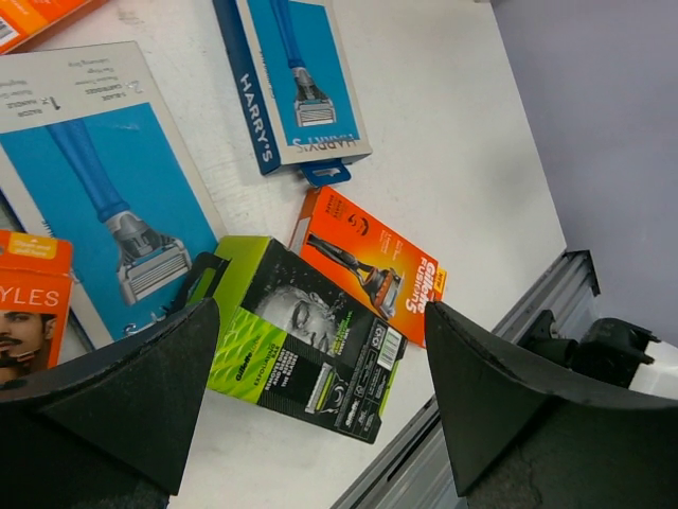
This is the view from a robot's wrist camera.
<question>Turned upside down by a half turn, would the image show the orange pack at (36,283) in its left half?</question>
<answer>No</answer>
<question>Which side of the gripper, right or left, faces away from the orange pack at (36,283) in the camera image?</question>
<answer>Right</answer>
